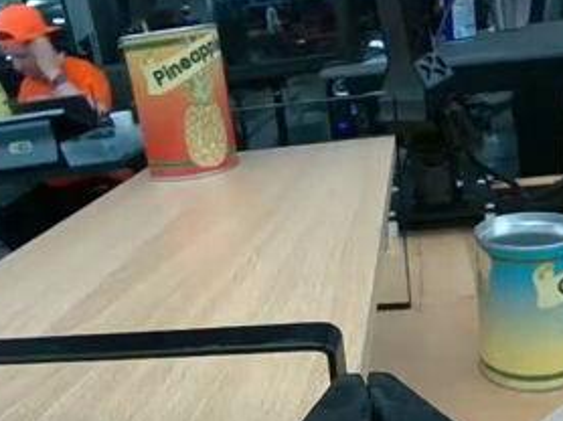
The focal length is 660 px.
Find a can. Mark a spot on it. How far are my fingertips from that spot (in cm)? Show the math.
Where the fingertips would meet: pixel (360, 398), depth ≈ 11.0 cm
Can: pixel (529, 239), depth ≈ 40.1 cm
Forward = object depth − fingertip depth = 40.1 − 11.0 = 29.1 cm
Right of the fingertips ≈ 13.1 cm
Down from the fingertips ≈ -4.6 cm
Straight-line distance = √(forward² + right² + down²) = √(29.1² + 13.1² + (-4.6)²) = 32.2 cm
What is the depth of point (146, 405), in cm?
17.9
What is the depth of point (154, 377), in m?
0.19
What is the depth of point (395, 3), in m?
0.63
